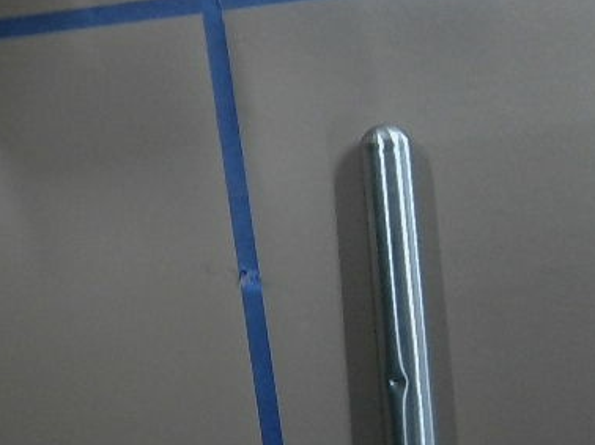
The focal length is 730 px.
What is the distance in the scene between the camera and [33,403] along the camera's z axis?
0.343m

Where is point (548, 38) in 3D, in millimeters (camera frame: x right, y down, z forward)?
(121, -89, 360)

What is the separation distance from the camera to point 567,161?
1.200 ft

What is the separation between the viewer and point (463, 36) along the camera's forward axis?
354 mm

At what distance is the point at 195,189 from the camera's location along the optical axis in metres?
0.344

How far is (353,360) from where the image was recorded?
36.0 centimetres

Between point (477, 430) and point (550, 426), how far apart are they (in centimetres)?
3.6

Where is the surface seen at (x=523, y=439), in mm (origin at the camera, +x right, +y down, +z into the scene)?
(109, 105, 374)

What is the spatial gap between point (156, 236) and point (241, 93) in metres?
0.079

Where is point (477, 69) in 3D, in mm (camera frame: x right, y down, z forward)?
(86, -74, 356)

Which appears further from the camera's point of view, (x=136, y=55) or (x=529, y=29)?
(x=529, y=29)

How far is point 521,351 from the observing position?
1.216 ft

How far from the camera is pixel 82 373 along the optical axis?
345mm

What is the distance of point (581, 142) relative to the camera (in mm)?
366

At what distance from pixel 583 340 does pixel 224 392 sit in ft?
0.580

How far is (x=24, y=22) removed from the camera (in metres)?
0.328

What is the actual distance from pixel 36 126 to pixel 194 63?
3.13 inches

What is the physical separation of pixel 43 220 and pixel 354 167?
0.150 metres

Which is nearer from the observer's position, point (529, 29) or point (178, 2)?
point (178, 2)

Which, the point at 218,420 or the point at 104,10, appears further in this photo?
the point at 218,420

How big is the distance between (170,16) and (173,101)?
0.040 metres
